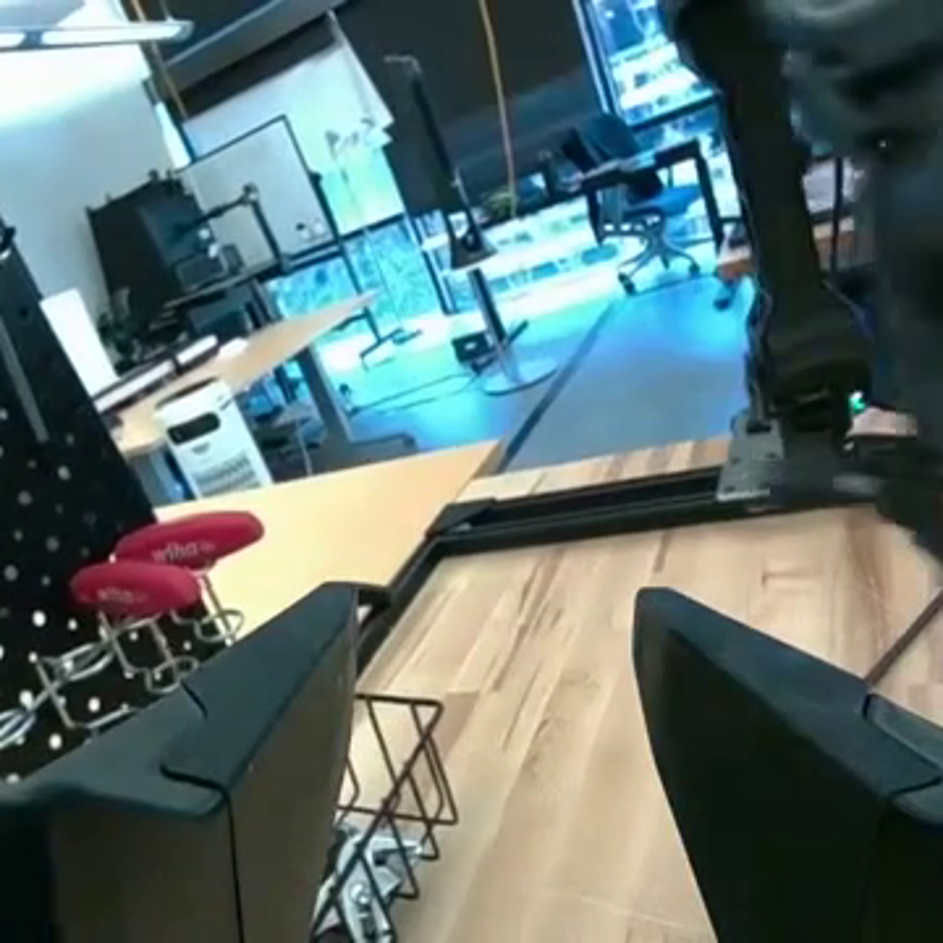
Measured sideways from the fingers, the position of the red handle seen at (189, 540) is 12.5cm left.
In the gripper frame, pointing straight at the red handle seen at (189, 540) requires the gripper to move down.
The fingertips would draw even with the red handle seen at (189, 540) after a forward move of 28.2cm.
